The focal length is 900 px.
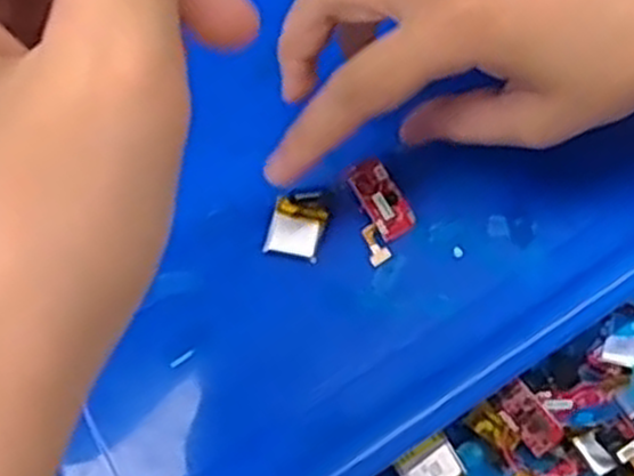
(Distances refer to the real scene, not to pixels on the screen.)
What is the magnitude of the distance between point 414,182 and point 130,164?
203 millimetres

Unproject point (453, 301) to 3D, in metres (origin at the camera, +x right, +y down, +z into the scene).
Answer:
(0.048, 0.022, 0.315)

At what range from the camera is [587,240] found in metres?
0.32

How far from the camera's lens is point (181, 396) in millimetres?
311

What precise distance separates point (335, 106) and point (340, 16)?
0.03 metres

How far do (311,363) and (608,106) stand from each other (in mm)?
130

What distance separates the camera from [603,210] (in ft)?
1.04

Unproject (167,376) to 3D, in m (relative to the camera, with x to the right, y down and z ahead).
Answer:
(-0.048, 0.045, 0.313)

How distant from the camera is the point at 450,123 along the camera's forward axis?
0.30 meters

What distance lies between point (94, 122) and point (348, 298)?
0.20m

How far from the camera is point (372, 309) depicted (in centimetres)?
31.6

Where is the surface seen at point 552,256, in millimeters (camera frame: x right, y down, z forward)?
(84, 7, 316)

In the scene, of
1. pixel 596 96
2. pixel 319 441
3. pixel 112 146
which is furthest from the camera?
pixel 319 441

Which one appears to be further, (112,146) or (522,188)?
(522,188)

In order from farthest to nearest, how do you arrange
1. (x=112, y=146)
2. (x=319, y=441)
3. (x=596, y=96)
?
(x=319, y=441), (x=596, y=96), (x=112, y=146)

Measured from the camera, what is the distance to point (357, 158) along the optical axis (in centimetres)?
32.5

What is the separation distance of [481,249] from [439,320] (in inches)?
1.15

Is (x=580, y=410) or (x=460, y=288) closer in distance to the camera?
(x=580, y=410)

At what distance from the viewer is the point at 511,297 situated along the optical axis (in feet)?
1.03

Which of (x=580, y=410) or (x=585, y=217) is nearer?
(x=580, y=410)

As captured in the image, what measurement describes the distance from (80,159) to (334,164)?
0.20 metres

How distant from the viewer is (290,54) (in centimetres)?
30.3

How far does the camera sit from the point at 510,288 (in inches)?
12.34
